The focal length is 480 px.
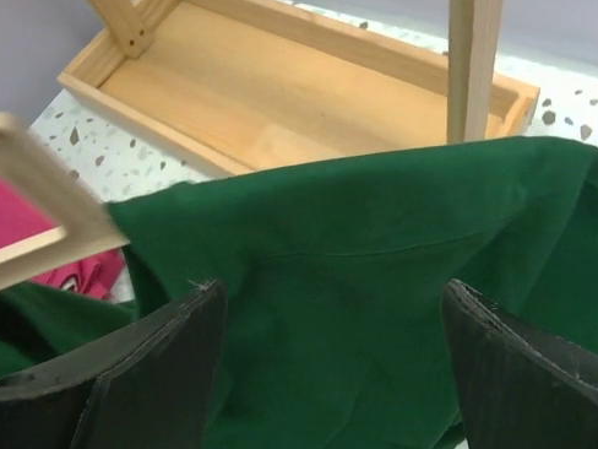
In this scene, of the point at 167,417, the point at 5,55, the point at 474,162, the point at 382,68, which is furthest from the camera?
the point at 5,55

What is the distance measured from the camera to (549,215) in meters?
0.196

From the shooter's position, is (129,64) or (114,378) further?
(129,64)

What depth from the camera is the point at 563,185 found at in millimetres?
190

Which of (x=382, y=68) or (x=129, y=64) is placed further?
(x=129, y=64)

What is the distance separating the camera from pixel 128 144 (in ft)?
2.181

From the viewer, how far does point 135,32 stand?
706 mm

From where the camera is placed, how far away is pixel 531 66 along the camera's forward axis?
0.552 m

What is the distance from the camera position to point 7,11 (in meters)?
0.677

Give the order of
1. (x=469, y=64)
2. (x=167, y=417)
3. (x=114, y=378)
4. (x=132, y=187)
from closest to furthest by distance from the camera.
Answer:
(x=114, y=378) < (x=167, y=417) < (x=469, y=64) < (x=132, y=187)

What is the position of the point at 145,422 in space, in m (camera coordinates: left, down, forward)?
(0.028, 0.037, 0.090)

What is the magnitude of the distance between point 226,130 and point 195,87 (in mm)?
96

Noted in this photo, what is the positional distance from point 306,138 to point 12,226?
0.367 meters

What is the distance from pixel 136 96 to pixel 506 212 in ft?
2.031

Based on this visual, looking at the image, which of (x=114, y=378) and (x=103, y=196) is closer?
(x=114, y=378)

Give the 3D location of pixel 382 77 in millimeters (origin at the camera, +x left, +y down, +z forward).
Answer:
(-104, -181, 593)

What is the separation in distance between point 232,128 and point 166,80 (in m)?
0.147

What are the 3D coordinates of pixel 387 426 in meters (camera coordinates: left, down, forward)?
(-0.056, 0.127, 0.298)

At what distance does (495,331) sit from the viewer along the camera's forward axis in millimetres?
97

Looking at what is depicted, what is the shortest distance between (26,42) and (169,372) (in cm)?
76.1

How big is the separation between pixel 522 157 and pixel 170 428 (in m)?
0.153

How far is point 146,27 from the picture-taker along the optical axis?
0.718 meters

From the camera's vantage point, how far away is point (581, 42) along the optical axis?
54.0cm
